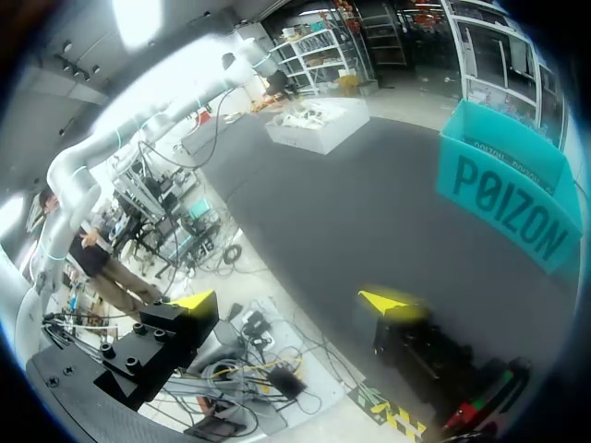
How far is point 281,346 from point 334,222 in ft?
2.70

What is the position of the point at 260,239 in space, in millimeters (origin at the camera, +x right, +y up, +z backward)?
(-77, -43, -522)

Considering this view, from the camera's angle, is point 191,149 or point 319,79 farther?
point 319,79

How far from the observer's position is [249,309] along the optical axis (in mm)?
1132

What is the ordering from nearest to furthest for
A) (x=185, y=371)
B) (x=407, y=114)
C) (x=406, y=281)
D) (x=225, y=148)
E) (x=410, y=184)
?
(x=406, y=281)
(x=410, y=184)
(x=185, y=371)
(x=225, y=148)
(x=407, y=114)

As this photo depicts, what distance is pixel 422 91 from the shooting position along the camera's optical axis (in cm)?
218.5

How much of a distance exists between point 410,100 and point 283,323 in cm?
335.5

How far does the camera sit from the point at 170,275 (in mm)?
1914

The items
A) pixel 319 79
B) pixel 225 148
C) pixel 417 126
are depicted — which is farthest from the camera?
pixel 319 79

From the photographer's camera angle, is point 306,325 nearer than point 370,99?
Yes

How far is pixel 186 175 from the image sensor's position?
11.901 feet

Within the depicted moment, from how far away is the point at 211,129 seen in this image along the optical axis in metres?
2.01

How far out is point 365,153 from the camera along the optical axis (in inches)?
21.90

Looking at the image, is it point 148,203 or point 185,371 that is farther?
point 148,203

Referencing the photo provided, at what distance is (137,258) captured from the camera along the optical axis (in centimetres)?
240.4

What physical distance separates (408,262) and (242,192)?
0.60 meters

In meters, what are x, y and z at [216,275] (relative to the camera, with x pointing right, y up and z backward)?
(-0.645, -0.460, -1.606)

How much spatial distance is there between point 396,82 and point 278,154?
3957 millimetres

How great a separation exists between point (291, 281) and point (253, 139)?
917mm

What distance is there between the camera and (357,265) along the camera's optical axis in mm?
363

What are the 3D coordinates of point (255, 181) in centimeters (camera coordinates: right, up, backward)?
(-13.1, 16.2, -73.1)

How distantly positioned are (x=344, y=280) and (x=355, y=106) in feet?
2.03

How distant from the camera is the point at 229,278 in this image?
1525 millimetres
